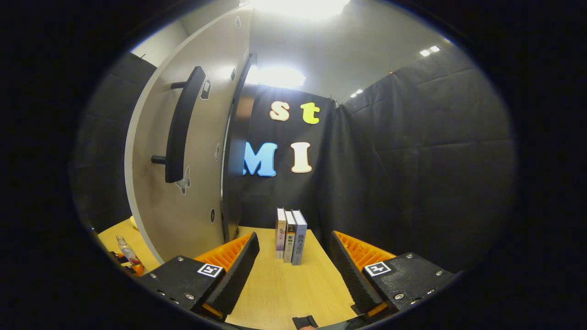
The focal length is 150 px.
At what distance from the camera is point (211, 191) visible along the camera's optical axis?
333 millimetres

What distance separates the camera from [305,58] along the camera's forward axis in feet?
6.45

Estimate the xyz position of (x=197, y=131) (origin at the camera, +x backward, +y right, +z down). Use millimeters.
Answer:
(-225, -182, -78)

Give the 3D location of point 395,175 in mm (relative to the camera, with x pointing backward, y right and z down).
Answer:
(-648, 534, 44)

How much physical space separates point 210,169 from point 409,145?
0.83m

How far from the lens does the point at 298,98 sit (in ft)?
4.49

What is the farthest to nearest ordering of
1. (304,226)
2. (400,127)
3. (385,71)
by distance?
(385,71) → (400,127) → (304,226)

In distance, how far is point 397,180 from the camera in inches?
24.65

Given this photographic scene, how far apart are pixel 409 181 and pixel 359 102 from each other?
818mm

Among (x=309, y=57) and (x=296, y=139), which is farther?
(x=309, y=57)

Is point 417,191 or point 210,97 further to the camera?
point 417,191

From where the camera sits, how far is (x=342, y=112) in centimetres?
125.8

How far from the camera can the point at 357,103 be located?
1022mm

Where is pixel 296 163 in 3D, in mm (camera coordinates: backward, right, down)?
(-1236, 18, -48)

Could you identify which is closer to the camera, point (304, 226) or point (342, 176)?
point (304, 226)

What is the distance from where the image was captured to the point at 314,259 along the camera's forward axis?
548mm

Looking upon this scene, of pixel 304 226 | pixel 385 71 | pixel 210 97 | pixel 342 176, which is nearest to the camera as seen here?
pixel 210 97

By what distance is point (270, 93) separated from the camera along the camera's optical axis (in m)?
1.28

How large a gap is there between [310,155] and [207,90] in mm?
1100

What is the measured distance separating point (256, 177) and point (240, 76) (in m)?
0.90

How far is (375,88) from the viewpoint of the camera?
791 millimetres

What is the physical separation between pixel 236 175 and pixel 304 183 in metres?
0.75

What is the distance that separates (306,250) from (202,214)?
55.8cm
